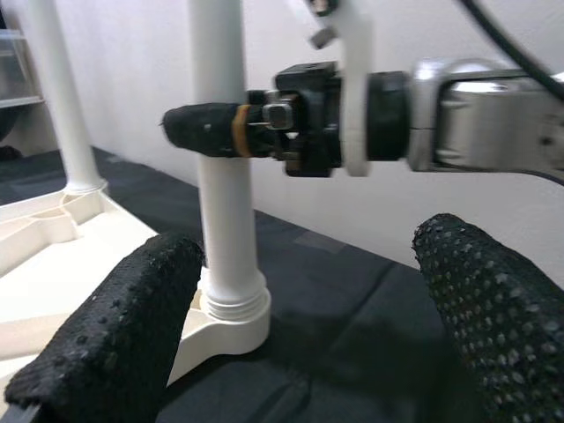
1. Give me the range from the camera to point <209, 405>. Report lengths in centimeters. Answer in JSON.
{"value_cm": 28.5}
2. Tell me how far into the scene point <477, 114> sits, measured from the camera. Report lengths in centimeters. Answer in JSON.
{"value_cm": 17.6}
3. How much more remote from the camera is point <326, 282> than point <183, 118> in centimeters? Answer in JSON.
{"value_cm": 18.4}
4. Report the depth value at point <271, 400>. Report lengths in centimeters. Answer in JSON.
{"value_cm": 29.2}
